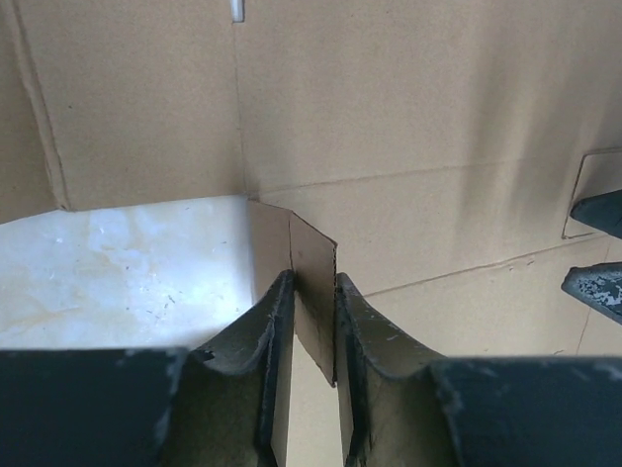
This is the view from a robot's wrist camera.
Which is farther from the spot the photo was taken from, point x=5, y=366 or point x=86, y=174?
point x=86, y=174

How far apart are point x=493, y=206 and point x=86, y=174 in real space, point to point, in mm? Leave out the unit.
193

Point x=493, y=206 closer than 500 mm to the lens? True or false?
true

Work out how far point x=127, y=292 is from point x=5, y=366. In mm, please. Leave out the unit.
124

How far is point x=423, y=77 from me, looking through this camera, in mm? Leave out the unit.
165

Tell me the distance between the camera and point x=127, y=292. In mm, please. Leave out the unit.
149

please estimate depth for point x=420, y=346
In mm, please. Leave out the unit.
80

